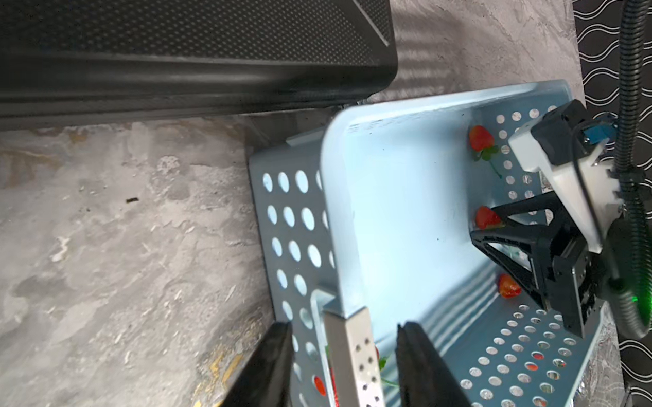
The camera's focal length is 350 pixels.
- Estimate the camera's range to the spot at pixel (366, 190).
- I'd say 9.4 in.
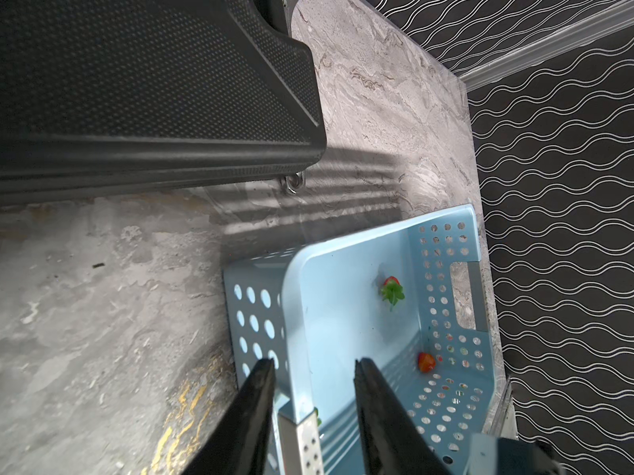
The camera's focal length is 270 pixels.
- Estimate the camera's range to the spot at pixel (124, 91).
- I'd say 3.6 in.
